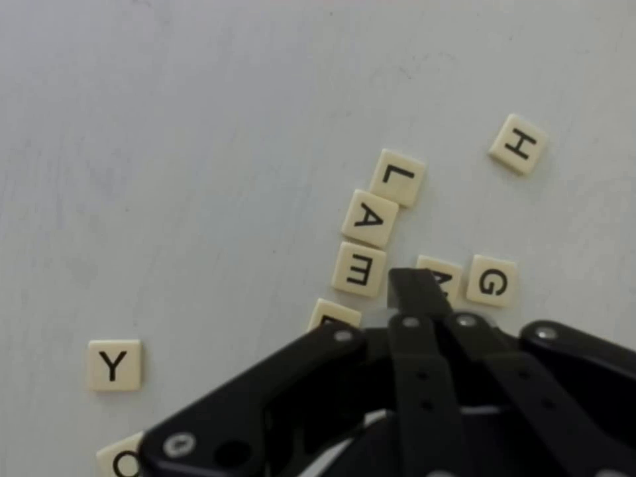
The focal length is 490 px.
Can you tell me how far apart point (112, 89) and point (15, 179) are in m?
0.049

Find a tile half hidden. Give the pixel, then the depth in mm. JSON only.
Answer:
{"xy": [446, 272], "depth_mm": 197}

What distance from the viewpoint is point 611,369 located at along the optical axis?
10.4 centimetres

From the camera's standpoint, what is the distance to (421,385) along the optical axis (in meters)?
0.094

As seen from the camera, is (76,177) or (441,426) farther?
(76,177)

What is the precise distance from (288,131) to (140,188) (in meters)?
0.061

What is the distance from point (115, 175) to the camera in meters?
0.185

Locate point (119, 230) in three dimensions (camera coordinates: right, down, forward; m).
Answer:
(-0.075, -0.003, 0.186)

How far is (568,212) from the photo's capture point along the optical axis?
20.2 centimetres

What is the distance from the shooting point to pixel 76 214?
18.4 centimetres

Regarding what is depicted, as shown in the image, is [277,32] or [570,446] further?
[277,32]

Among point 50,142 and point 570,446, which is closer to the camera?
point 570,446

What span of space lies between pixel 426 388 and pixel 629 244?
0.527ft

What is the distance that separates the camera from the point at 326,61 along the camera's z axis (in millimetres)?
192

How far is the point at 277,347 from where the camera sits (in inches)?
7.55

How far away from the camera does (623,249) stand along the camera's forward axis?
0.673ft

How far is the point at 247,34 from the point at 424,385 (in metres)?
0.152

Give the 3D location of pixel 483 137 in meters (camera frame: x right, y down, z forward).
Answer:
(0.068, -0.041, 0.199)
